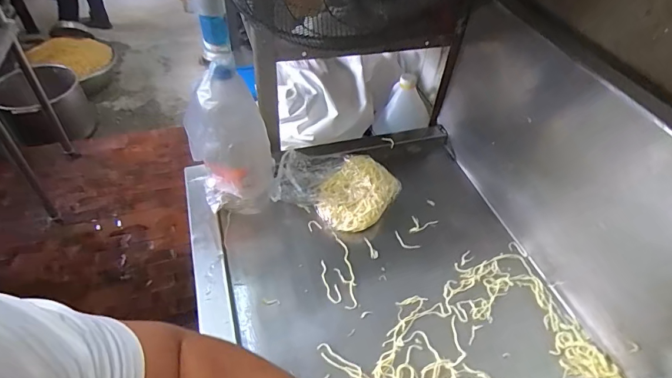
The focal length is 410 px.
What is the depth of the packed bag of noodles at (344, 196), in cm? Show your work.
Edges: (275, 177), (401, 189)
True size ≈ 25.9 cm
Apparent size = sqrt((401 - 275)^2 + (189 - 177)^2) = 127 px
Depth = focal length * true size / apparent size = 410 * 25.9 / 127 = 83.6 cm
